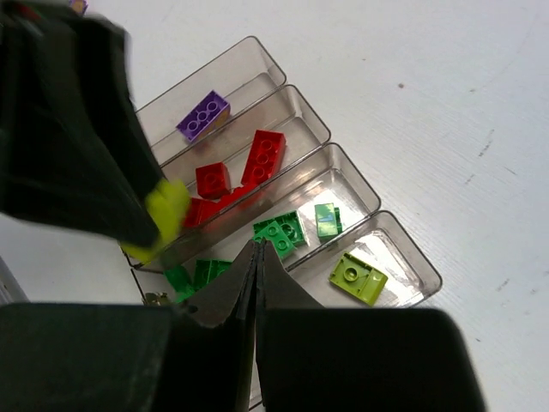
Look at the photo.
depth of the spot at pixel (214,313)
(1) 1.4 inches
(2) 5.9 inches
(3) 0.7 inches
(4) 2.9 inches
4
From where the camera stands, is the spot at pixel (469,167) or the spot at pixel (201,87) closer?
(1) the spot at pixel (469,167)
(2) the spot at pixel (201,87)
1
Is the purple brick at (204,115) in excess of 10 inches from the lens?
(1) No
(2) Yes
2
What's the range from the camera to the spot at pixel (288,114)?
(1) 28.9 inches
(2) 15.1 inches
2
